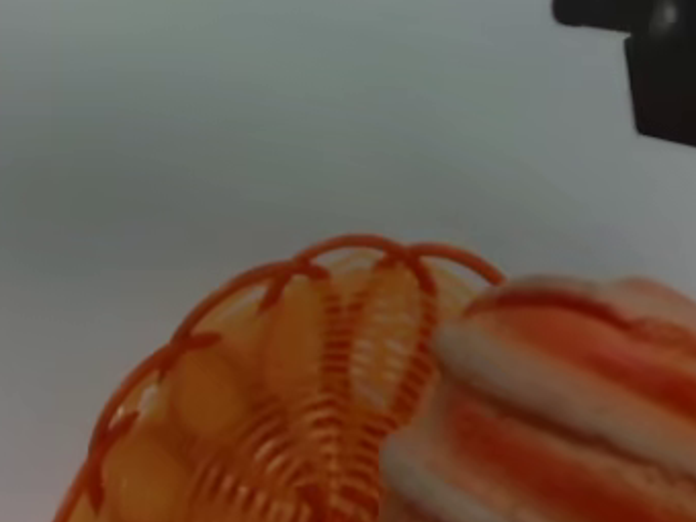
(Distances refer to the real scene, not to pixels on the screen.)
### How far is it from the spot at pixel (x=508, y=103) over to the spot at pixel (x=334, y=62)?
2.0 inches

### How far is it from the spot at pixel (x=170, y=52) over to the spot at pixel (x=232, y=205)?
1.7 inches

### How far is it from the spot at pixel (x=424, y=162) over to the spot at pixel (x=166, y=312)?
3.2 inches

